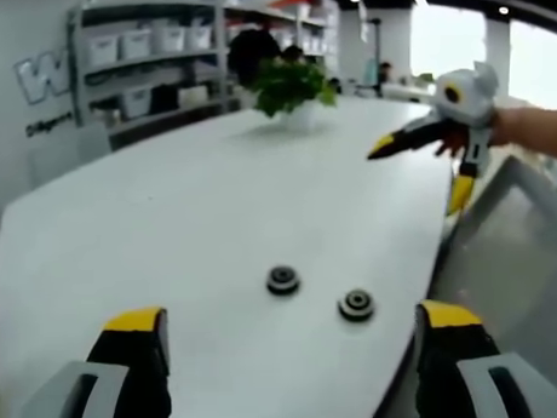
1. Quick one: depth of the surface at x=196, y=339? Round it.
~27cm
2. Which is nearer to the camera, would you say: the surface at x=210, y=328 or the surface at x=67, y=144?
the surface at x=210, y=328
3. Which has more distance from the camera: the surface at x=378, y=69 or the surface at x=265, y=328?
the surface at x=378, y=69
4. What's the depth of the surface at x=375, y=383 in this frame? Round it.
~21cm
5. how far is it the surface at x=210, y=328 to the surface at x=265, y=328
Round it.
~7cm
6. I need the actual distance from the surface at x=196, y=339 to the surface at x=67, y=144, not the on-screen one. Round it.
~115cm
